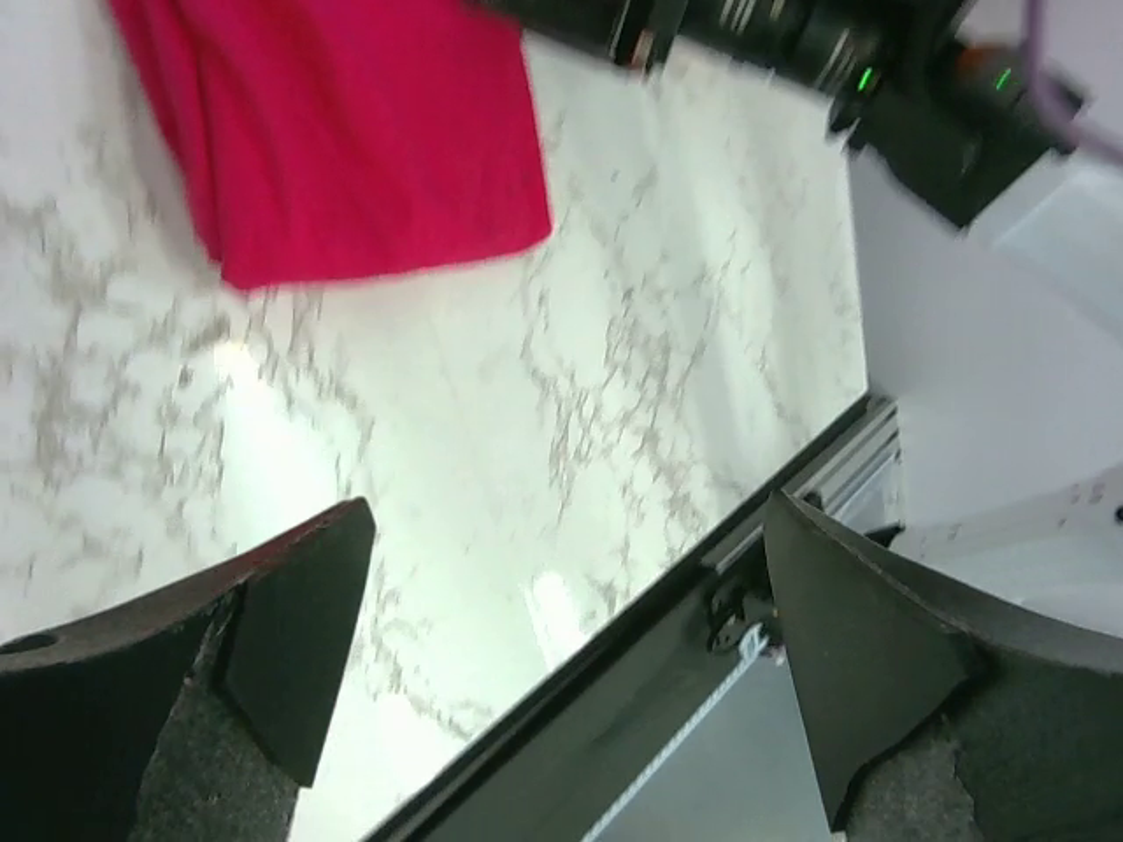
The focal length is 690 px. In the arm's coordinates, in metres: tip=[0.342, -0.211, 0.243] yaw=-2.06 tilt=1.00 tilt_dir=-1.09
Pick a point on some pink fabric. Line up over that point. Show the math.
Pink fabric: at (353, 139)
Where the gripper would land: (238, 423)
Offset right in the image ≈ 0.045 m
Offset up in the image ≈ 0.131 m
Image right, in the arm's axes = (cos(yaw), sin(yaw)) = (cos(-2.06), sin(-2.06)) = (-0.470, -0.883)
Image up, in the arm's axes = (-sin(yaw), cos(yaw)) = (0.883, -0.470)
Move = offset right · image right + offset up · image up = 0.045 · (-0.470, -0.883) + 0.131 · (0.883, -0.470) = (0.095, -0.101) m
New position = tip + move = (0.342, -0.211) + (0.095, -0.101) = (0.437, -0.312) m
Length of the move = √(0.095² + (-0.101)²) = 0.139 m
Lined up before moving (within 0.02 m)? 0.139 ≥ 0.02, so no
